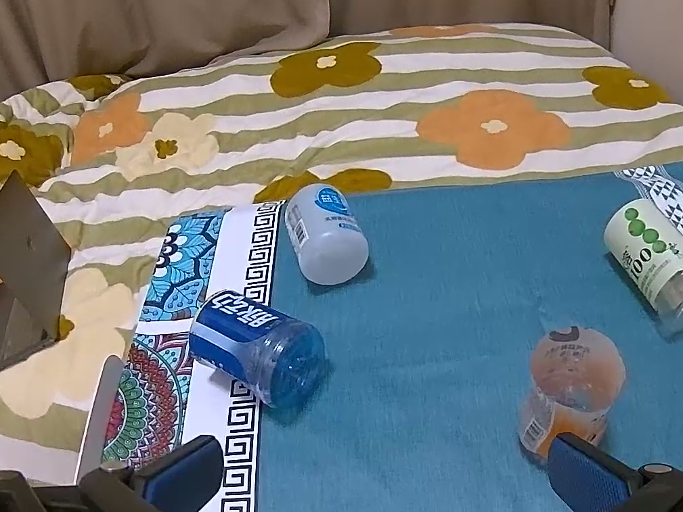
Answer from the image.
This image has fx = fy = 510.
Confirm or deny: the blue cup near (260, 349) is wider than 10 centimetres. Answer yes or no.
no

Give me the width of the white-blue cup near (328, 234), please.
around 5.8 centimetres

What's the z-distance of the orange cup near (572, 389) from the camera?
around 27.3 centimetres

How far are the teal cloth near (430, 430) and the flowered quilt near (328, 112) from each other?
around 83.2 centimetres

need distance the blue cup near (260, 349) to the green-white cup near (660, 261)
around 31.8 centimetres

